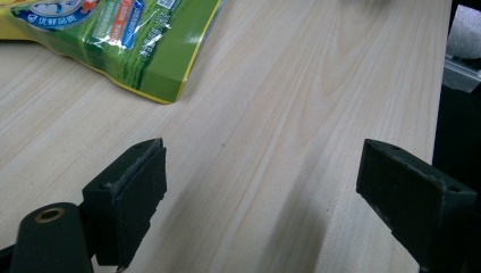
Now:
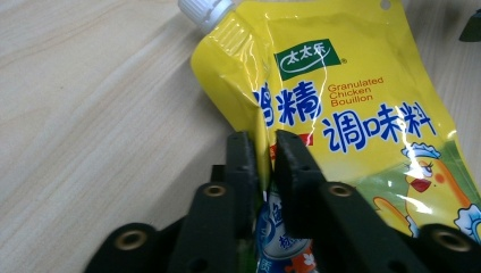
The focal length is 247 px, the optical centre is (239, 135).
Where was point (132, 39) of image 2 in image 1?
out of view
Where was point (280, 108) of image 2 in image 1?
out of view
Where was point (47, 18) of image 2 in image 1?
out of view
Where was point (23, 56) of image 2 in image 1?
out of view
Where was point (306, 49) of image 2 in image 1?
out of view
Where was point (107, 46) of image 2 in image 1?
out of view
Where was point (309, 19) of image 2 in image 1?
out of view
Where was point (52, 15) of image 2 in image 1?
out of view
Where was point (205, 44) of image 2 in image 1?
out of view
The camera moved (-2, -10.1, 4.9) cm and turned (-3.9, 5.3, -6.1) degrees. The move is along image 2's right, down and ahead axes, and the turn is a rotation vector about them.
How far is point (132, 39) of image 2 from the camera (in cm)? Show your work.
Match in image 1: out of view, so can't triangulate
Depth ≈ 12.8 cm
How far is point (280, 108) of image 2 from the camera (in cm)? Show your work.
Match in image 1: out of view, so can't triangulate
Depth ≈ 10.4 cm
